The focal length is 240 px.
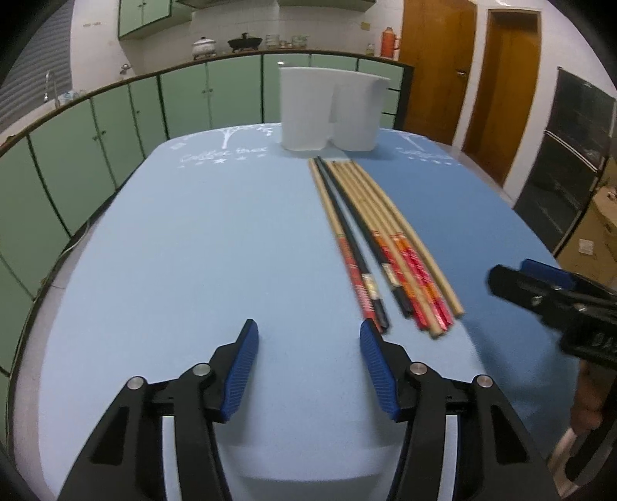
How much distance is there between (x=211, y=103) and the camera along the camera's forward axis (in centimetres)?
154.1

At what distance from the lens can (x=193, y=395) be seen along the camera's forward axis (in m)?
0.060

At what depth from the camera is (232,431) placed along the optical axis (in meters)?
0.090

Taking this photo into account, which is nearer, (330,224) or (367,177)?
(330,224)

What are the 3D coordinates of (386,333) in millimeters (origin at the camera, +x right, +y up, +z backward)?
(47, -43, -132)

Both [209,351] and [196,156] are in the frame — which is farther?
[196,156]

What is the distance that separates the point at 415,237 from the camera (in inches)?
7.28

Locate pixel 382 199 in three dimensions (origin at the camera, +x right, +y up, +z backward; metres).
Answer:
(0.075, 0.064, -0.226)

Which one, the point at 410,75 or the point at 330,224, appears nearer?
the point at 330,224

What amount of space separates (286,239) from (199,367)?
12.5 centimetres

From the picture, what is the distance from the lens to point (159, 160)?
0.297m

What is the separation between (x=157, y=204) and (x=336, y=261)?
0.656ft

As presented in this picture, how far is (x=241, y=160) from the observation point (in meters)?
0.280

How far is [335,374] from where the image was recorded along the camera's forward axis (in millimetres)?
115

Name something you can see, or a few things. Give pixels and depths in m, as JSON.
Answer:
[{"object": "white two-compartment holder", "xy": [331, 110], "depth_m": 0.273}]

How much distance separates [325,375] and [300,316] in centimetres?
3.8

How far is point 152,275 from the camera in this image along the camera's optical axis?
151 mm

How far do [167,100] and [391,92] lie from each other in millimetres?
1920
